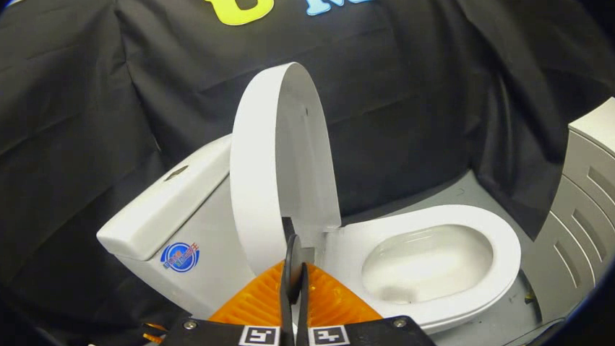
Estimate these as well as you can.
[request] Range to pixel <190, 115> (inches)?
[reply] The camera is 36in from pixel <190, 115>.
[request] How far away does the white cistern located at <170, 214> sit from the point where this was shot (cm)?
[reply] Depth: 23cm.
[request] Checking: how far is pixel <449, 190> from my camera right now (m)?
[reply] The camera is 1.07m from pixel <449, 190>.
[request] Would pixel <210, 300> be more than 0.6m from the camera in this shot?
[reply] No.
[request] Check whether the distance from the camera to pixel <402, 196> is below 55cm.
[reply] No.
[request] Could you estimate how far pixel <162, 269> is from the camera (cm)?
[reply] Its depth is about 19cm.
